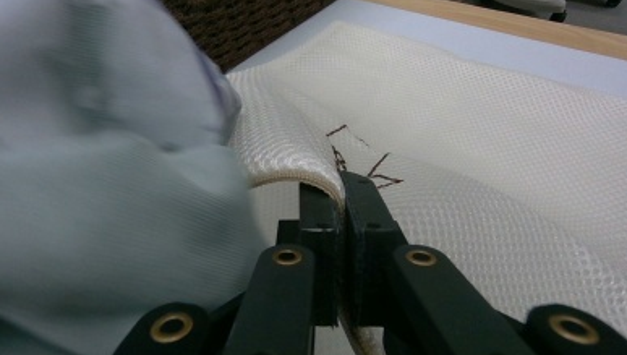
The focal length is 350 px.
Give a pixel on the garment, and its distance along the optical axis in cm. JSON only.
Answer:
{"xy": [83, 171], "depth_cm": 7.7}

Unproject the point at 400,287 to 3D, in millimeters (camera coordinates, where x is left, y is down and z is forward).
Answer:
(-16, 20, 66)

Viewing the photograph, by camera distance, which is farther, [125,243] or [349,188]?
[349,188]

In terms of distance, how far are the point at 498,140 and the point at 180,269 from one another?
231 mm

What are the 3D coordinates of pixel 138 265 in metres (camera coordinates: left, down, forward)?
(0.040, 0.020, 0.079)

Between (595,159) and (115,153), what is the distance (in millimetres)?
269

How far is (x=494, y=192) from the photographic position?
8.31 inches

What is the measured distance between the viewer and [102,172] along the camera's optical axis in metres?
0.079

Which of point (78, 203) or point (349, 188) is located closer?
point (78, 203)

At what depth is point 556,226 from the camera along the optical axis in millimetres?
188

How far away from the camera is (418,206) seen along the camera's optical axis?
0.652 ft

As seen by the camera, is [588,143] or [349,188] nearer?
[349,188]

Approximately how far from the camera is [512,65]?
0.306m

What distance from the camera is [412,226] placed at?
0.191 m

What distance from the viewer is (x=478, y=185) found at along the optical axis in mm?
215

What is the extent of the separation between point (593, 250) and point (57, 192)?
0.233 metres

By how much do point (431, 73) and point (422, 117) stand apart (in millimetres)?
58

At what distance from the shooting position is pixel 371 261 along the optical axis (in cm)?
7.8
